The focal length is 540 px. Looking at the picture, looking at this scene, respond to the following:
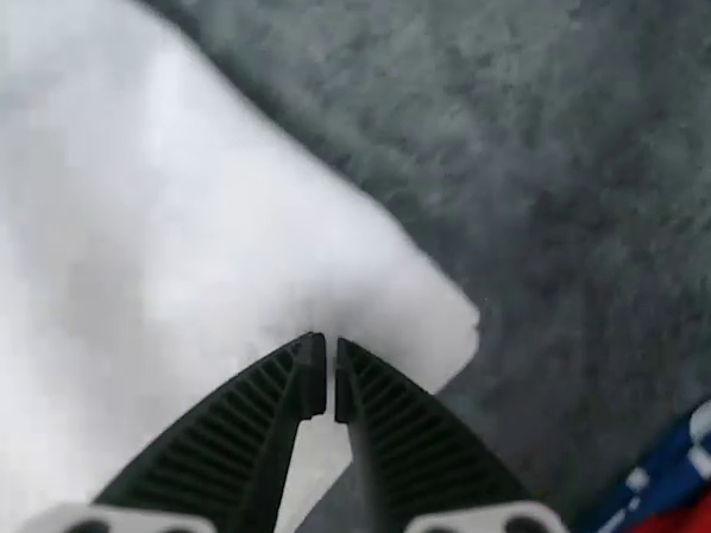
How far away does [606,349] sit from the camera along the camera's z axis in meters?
0.150

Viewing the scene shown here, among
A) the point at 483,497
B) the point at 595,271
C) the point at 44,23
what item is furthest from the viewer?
the point at 595,271

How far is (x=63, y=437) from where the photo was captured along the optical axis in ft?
0.446

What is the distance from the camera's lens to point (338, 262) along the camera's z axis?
13.3 centimetres

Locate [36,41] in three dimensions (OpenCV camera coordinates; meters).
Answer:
(-0.067, -0.047, 0.112)

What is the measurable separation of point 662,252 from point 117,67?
14.2 cm

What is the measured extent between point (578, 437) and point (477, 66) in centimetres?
10.7

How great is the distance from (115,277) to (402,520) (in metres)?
0.089

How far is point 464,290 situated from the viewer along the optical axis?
0.140 metres

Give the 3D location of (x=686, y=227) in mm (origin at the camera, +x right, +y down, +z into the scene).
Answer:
(87, -10, 143)

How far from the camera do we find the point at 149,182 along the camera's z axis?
0.125m

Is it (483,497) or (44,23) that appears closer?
(483,497)

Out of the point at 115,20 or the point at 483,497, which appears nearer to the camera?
the point at 483,497

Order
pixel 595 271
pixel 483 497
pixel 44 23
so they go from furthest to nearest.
pixel 595 271, pixel 44 23, pixel 483 497

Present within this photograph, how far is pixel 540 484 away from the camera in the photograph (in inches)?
6.28

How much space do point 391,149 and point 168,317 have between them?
0.069 metres

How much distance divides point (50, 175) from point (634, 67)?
138mm

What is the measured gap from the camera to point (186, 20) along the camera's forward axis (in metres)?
0.113

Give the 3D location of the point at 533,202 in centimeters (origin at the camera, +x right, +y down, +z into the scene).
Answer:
(4.4, -1.6, 13.5)

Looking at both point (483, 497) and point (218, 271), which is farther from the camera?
point (218, 271)

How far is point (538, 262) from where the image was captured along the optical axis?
0.460 ft

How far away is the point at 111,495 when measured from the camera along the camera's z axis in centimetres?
8.0

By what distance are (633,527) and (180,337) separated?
136mm
